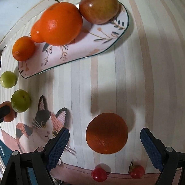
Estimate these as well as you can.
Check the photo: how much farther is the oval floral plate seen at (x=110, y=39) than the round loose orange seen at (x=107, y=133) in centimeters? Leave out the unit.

3.3

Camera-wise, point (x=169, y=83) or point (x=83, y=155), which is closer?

point (x=169, y=83)

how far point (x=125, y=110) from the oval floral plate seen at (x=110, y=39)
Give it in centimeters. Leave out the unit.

11.3

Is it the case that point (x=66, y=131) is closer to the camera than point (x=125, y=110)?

yep

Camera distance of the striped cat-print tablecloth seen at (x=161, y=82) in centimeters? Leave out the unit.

12.5

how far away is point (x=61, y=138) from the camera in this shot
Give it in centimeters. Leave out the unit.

9.0

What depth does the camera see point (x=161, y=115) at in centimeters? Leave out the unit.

12.2

